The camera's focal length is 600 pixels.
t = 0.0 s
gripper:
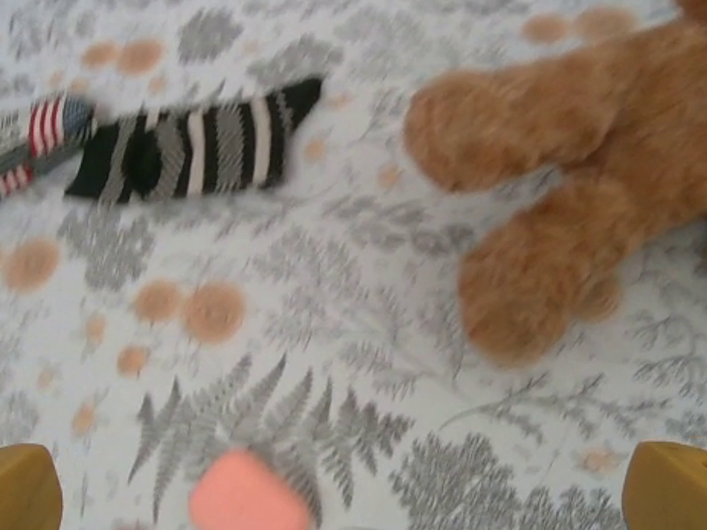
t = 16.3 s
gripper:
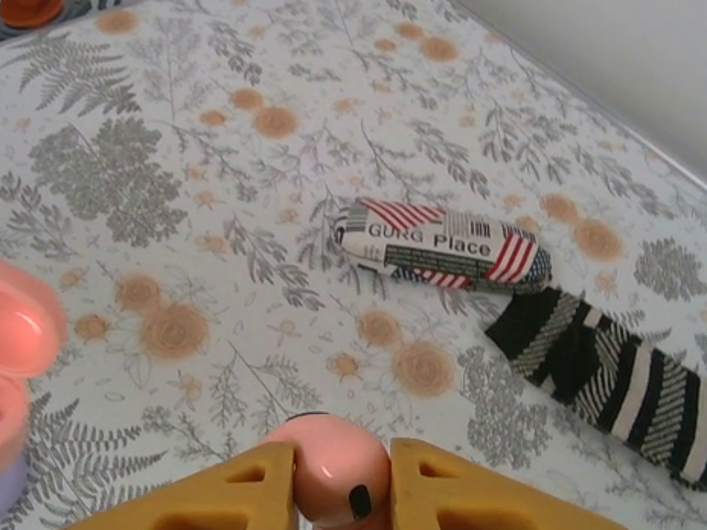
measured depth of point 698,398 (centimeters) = 41
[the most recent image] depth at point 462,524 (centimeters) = 7
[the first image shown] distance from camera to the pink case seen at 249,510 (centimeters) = 29
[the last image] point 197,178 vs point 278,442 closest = point 278,442
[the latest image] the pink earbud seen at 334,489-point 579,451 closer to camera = pink earbud seen at 334,489
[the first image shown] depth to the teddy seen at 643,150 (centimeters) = 30
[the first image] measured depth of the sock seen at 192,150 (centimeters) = 41
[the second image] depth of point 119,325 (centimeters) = 41
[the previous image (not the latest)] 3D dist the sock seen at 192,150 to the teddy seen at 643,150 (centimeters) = 28
